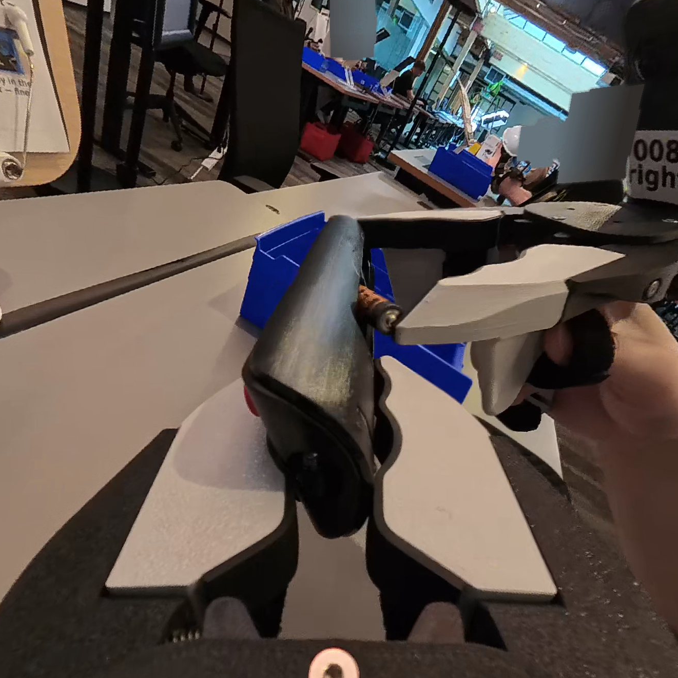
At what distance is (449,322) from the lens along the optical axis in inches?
5.08

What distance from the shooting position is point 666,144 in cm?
18.3

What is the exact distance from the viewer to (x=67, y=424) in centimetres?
30.1

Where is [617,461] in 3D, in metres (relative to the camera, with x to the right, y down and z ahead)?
(0.175, 0.079, 0.252)

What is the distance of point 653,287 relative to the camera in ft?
0.49

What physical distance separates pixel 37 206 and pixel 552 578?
61.1 centimetres

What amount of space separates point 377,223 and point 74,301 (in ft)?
1.08

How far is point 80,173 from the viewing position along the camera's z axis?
1847mm

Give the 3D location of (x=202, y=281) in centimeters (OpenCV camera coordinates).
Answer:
(-17.1, -6.9, 53.7)

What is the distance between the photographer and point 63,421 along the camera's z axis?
0.990 feet

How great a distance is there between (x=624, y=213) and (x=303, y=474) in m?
0.20

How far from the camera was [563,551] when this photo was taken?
6.5 centimetres

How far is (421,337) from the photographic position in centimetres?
13.1

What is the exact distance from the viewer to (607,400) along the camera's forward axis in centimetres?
20.6

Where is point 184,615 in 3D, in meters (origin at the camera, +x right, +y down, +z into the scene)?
(-0.023, 0.041, 0.057)

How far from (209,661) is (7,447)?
305 millimetres
